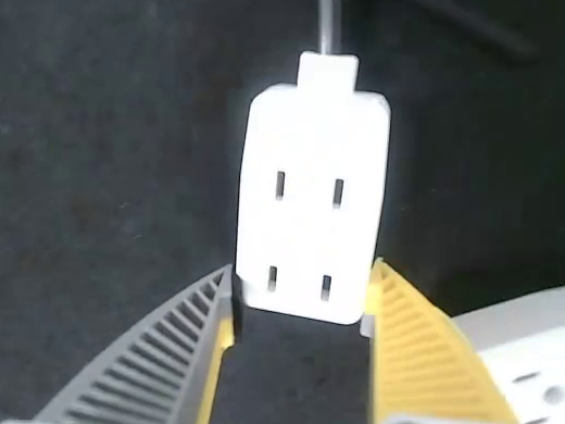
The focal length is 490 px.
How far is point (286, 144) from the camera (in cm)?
9.9
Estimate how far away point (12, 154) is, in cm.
12.2
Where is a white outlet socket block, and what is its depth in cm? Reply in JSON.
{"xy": [312, 190], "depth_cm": 10.1}
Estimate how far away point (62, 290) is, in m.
0.133
